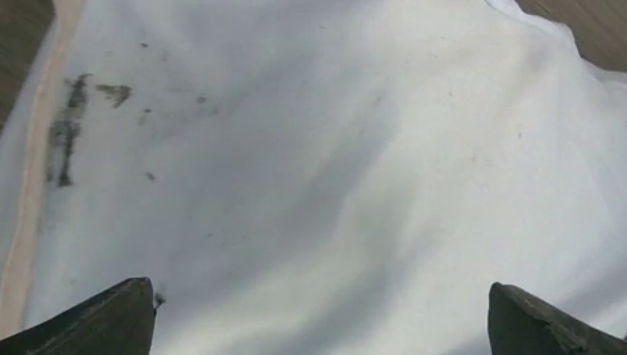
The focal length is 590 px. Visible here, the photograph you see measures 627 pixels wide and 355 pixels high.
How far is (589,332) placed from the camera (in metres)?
0.103

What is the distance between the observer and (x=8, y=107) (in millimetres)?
305

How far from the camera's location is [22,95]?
0.303 meters

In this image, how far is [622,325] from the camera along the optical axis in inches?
13.67
